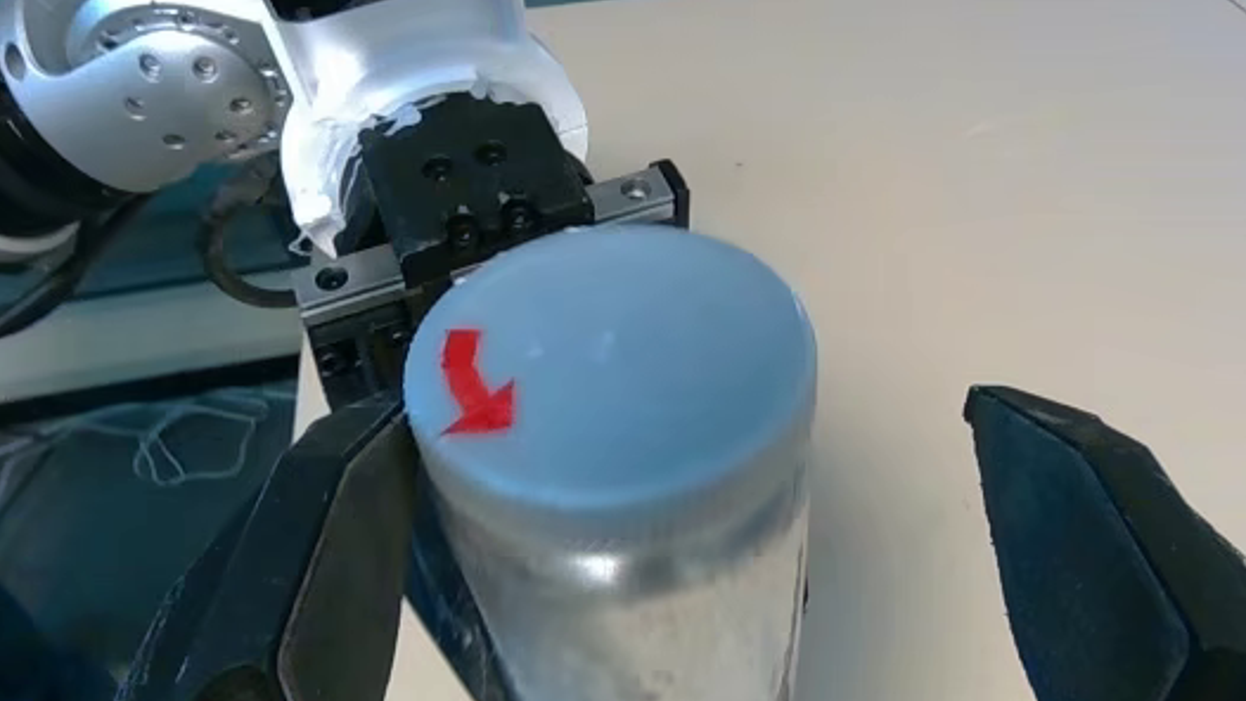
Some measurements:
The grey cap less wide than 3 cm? No
